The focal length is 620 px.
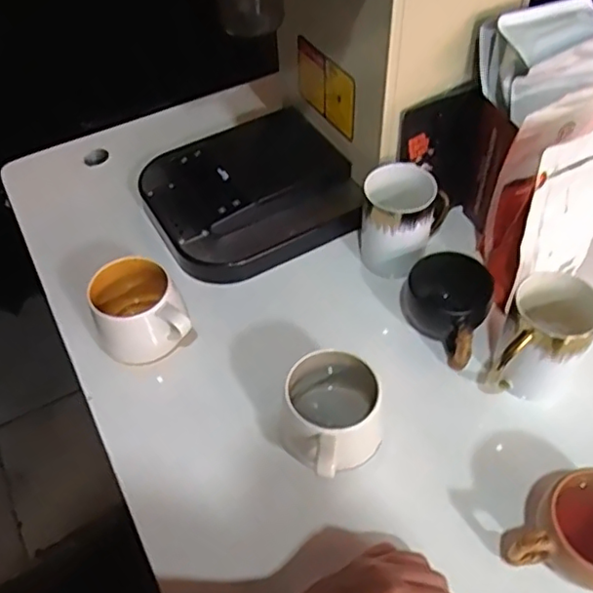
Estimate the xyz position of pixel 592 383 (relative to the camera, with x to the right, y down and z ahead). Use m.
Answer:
(0.299, 0.088, 0.625)

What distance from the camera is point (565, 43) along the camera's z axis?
1.772 feet

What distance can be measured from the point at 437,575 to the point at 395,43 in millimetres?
448

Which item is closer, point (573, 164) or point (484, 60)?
point (573, 164)

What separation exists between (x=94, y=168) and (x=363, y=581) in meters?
0.62

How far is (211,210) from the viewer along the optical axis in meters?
0.69

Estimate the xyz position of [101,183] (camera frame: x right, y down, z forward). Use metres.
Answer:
(-0.250, -0.145, 0.793)

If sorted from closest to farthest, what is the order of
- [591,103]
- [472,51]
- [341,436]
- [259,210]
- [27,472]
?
[341,436]
[591,103]
[472,51]
[259,210]
[27,472]

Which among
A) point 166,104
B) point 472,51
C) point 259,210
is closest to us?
point 472,51

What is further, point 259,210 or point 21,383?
point 21,383

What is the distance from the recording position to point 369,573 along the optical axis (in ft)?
1.43

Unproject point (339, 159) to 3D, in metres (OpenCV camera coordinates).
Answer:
(0.049, -0.155, 0.699)

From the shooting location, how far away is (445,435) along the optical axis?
58.9cm

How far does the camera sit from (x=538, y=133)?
558mm

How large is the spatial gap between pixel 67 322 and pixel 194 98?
413mm

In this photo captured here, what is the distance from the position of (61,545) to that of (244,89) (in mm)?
1127

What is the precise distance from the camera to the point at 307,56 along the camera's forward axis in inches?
28.55

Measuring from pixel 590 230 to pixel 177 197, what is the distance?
44.3cm

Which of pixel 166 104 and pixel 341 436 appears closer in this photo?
pixel 341 436

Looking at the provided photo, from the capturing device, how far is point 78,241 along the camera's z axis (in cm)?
72.6

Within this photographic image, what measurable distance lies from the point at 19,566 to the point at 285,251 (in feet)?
3.80

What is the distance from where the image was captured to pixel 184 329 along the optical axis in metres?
0.57

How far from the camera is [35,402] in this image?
1.66m
